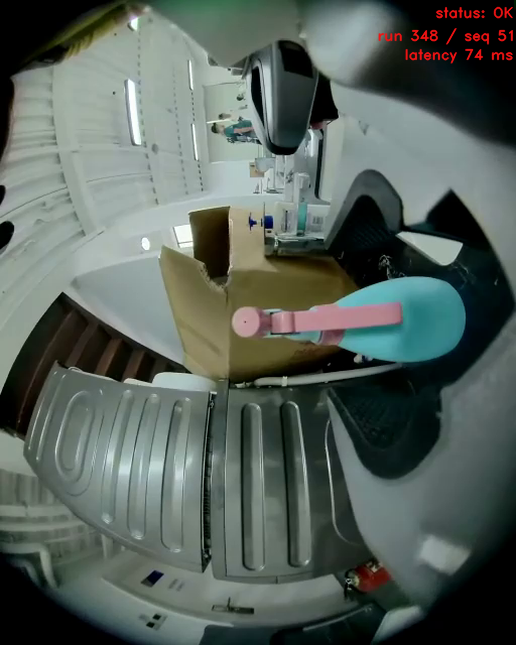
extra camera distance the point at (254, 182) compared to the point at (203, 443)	421cm.
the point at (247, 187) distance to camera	457cm.
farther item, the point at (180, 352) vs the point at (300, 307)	The point at (180, 352).
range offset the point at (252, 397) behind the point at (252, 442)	7cm.
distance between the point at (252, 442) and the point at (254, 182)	678cm.
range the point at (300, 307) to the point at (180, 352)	172cm.
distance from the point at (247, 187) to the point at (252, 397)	658cm.
